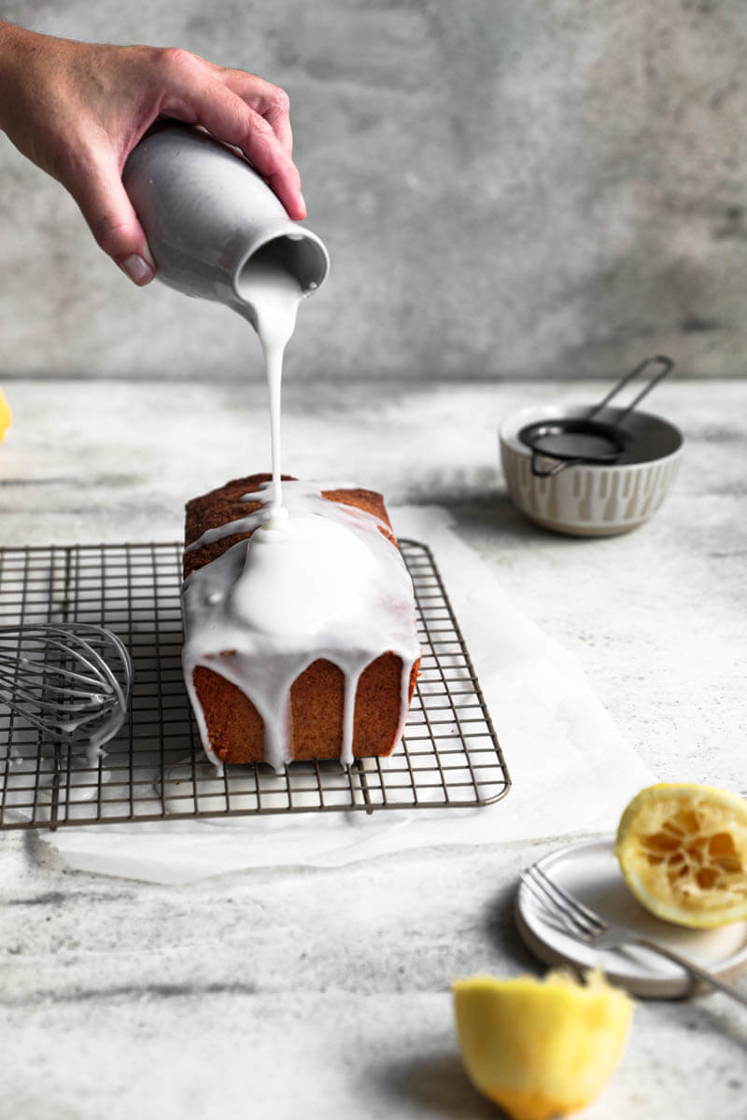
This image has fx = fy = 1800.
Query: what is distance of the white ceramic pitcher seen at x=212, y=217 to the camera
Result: 858 millimetres.
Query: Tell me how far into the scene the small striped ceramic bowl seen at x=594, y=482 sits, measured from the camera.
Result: 1135 millimetres.
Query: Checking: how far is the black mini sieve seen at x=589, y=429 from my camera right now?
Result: 1213 millimetres.
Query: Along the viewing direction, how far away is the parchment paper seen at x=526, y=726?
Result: 962 millimetres.
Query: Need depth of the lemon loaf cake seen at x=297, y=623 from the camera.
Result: 893 millimetres.
